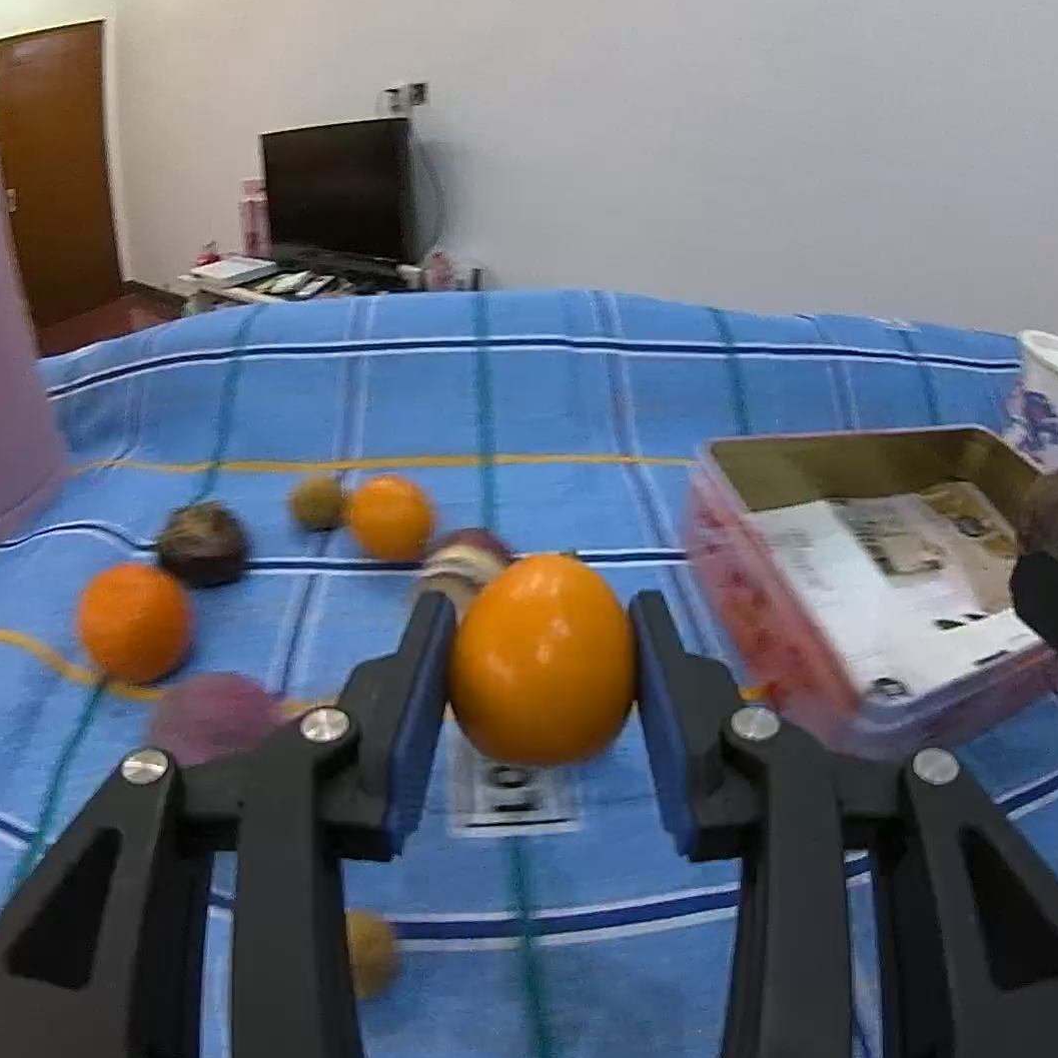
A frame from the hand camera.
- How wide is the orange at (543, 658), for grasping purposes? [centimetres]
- Somewhere near 3 cm.
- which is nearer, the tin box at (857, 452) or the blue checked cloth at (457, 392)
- Should be the tin box.
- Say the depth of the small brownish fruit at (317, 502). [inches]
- Approximately 11 in.
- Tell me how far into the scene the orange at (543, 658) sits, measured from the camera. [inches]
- 4 in.
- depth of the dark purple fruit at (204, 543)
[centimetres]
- Depth: 23 cm.
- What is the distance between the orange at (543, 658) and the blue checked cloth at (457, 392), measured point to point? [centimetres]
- ~27 cm
